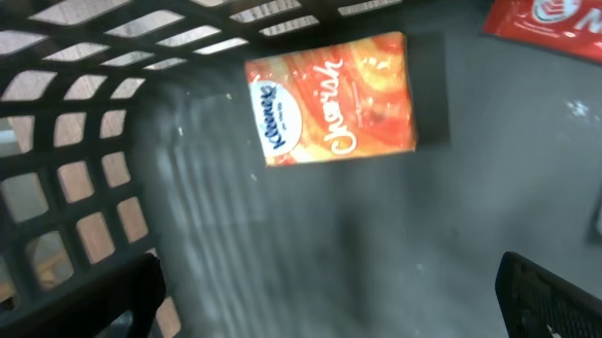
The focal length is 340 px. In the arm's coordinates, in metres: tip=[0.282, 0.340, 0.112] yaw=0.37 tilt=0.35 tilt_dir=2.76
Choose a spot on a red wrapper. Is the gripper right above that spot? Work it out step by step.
Red wrapper: at (560, 11)
Going straight down, the gripper lands at: (371, 180)
Gap right in the picture ≈ 0.072 m
Gap up in the picture ≈ 0.079 m
Picture right, in the arm's axes = (cos(yaw), sin(yaw)) = (cos(0.37), sin(0.37)) = (0.932, 0.362)
Picture up, in the arm's axes = (-sin(yaw), cos(yaw)) = (-0.362, 0.932)
Move = gap right · picture right + gap up · picture up = 0.072 · (0.932, 0.362) + 0.079 · (-0.362, 0.932) = (0.039, 0.100) m
New position = tip + move = (0.282, 0.340) + (0.039, 0.100) = (0.321, 0.440) m
Distance to move = √(0.039² + 0.100²) = 0.107 m
Lined up (within 0.02 m)? 0.107 ≥ 0.02, so no
